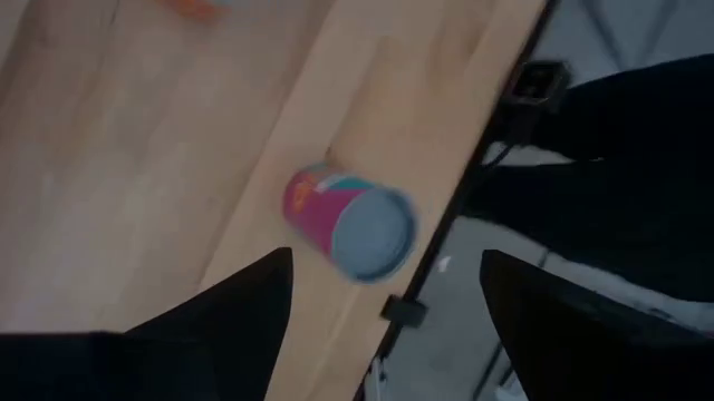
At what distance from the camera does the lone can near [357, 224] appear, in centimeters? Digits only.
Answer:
22
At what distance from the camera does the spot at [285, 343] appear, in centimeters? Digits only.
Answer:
31
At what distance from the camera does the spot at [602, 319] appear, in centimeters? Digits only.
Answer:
6
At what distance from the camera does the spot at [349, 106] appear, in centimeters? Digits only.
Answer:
28
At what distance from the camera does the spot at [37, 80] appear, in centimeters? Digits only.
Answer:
18
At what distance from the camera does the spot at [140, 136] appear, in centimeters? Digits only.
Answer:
21
